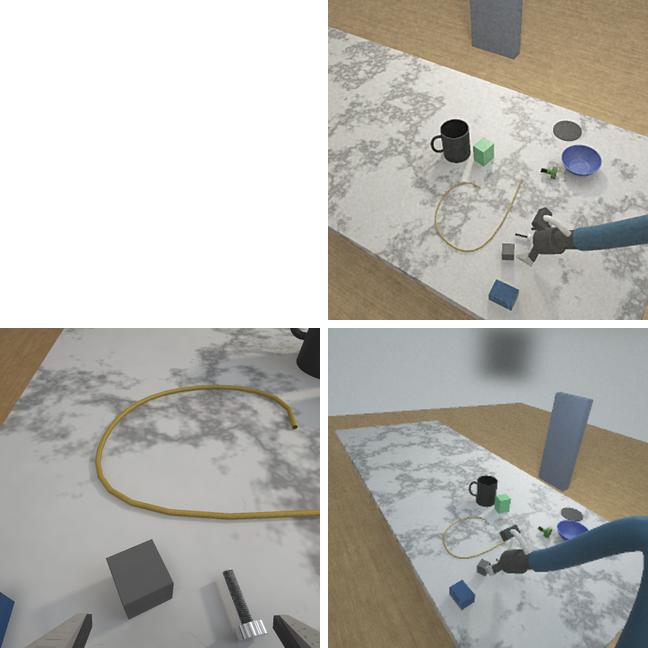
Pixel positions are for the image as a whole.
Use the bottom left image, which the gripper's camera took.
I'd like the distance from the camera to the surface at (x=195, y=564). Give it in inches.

8.0in

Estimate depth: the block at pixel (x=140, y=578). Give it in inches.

6.4in

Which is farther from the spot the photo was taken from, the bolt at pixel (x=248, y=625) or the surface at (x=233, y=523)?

the surface at (x=233, y=523)

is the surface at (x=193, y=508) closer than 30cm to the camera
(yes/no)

yes

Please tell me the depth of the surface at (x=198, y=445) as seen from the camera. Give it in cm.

28.3cm

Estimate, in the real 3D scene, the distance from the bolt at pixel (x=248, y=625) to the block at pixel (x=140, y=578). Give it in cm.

7.0cm

